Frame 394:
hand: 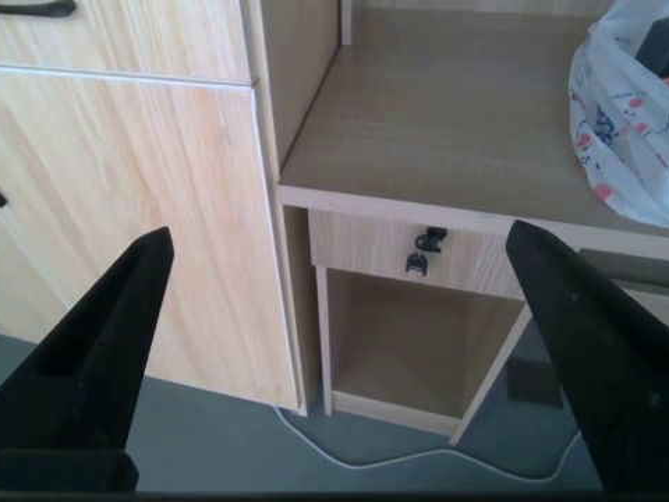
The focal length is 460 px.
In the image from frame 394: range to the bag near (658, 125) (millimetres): 423
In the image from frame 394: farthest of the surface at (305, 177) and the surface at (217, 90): surface at (305, 177)
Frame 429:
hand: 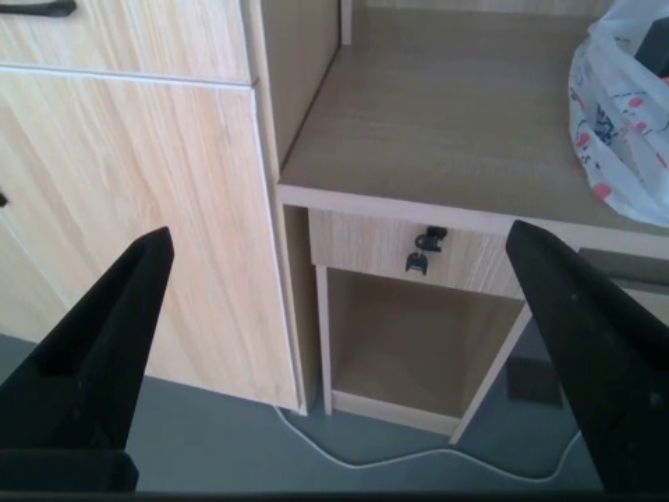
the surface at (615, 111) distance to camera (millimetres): 470
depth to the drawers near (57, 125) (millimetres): 477
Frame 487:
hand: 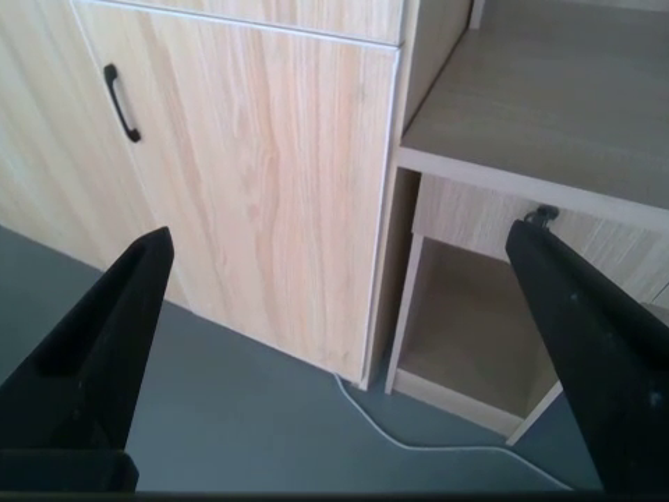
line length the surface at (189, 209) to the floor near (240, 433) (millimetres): 491
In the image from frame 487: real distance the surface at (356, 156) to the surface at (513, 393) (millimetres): 630
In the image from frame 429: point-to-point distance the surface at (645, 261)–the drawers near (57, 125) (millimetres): 647
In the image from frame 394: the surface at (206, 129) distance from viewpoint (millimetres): 444
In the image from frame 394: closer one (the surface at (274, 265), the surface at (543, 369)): surface at (274, 265)
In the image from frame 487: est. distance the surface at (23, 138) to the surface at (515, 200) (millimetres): 848
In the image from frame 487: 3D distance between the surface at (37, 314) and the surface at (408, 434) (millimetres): 922
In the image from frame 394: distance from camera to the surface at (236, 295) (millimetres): 651
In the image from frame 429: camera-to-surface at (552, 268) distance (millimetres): 113
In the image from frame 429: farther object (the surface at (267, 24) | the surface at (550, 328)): surface at (267, 24)
